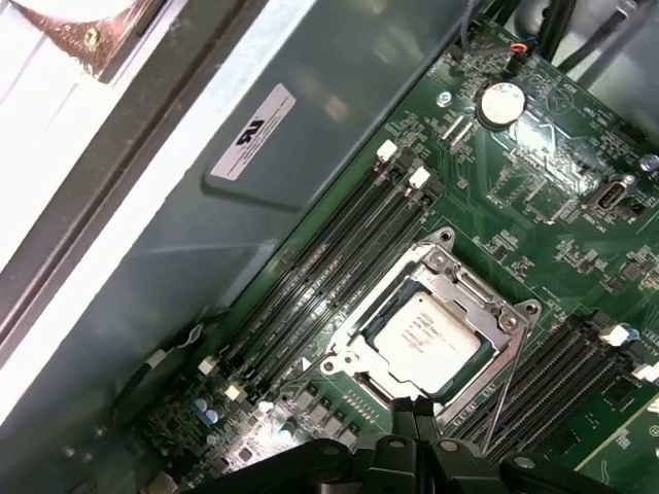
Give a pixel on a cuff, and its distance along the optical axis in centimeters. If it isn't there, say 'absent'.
absent
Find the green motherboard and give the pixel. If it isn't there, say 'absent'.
(535, 197)
